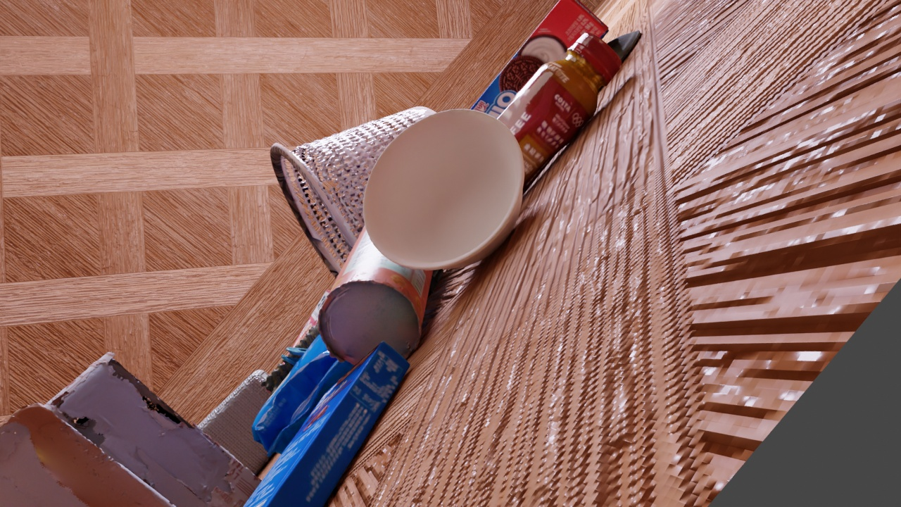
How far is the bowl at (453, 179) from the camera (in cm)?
45.5
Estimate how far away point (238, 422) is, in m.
0.718
